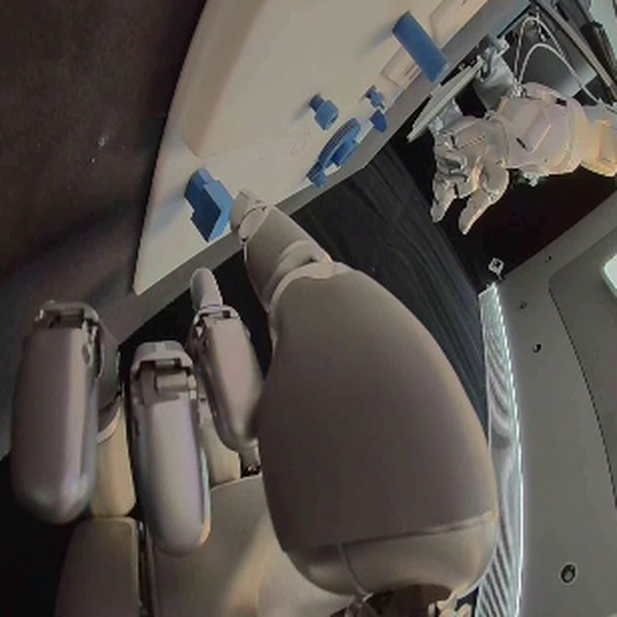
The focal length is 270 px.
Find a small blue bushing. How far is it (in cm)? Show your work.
Position in the image: (209, 197)
Opposite edges: (195, 210), (229, 193)
Apparent size = sqrt((229 - 195)^2 + (210 - 193)^2) = 38 px
True size ≈ 1.9 cm
Distance from the camera = focal length * true size / apparent size = 270 * 1.9 / 38 = 13.5 cm
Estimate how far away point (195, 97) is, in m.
0.083
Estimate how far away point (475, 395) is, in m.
1.467
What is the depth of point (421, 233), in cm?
192.6
